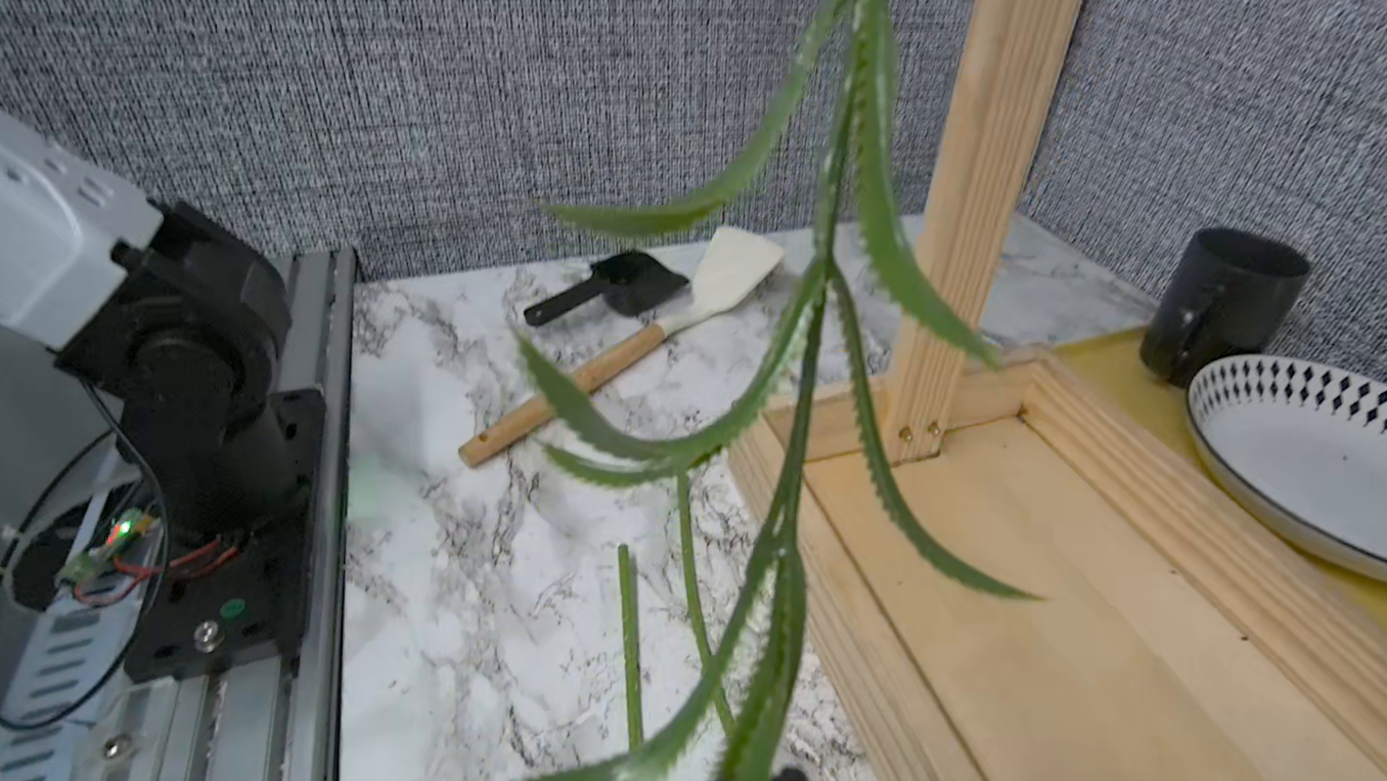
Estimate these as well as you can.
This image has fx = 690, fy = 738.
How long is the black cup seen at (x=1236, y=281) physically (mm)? 124 mm
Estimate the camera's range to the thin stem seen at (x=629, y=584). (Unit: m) 0.37 m
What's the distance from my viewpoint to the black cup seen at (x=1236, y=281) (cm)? 49 cm
